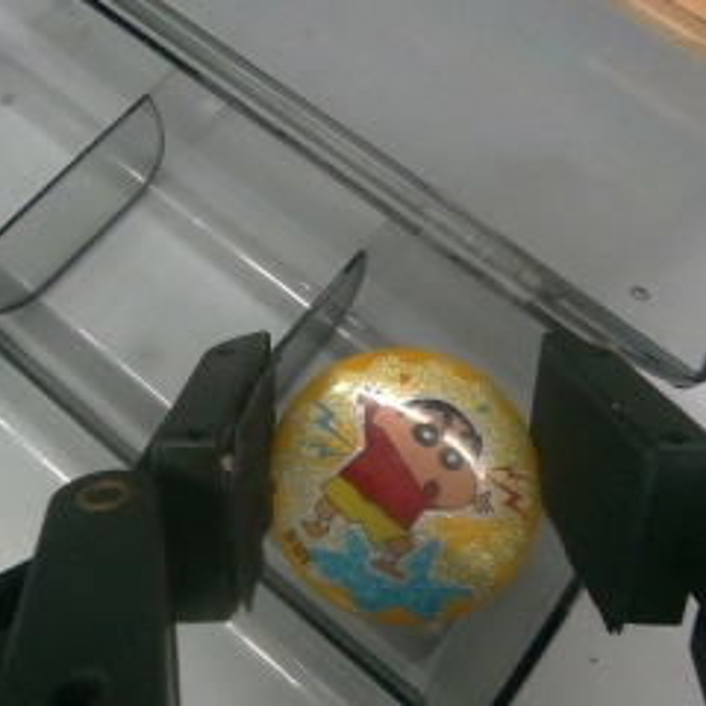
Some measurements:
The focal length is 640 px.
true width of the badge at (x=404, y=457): 35 mm.
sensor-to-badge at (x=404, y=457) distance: 86 mm.
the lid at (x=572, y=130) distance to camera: 168 mm.
